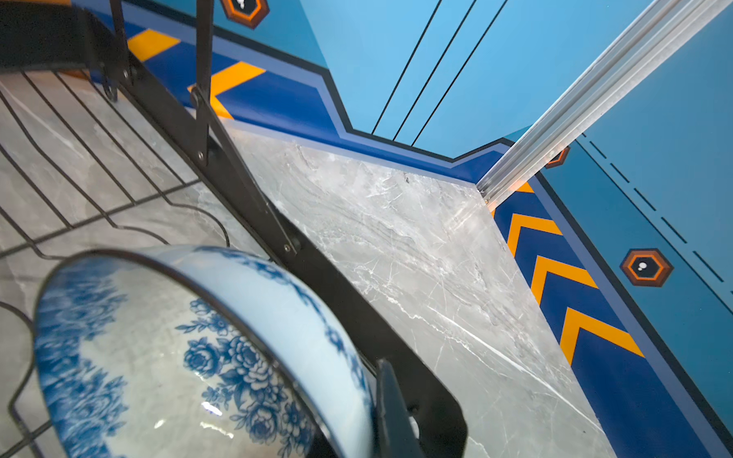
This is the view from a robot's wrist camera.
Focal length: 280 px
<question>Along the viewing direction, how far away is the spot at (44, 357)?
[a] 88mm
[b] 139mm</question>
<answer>a</answer>
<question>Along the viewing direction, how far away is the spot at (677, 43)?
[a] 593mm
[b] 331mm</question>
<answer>b</answer>
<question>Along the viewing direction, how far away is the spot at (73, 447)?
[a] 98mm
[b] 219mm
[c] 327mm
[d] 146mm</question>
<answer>a</answer>
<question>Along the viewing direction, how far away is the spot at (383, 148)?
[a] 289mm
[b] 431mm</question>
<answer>b</answer>
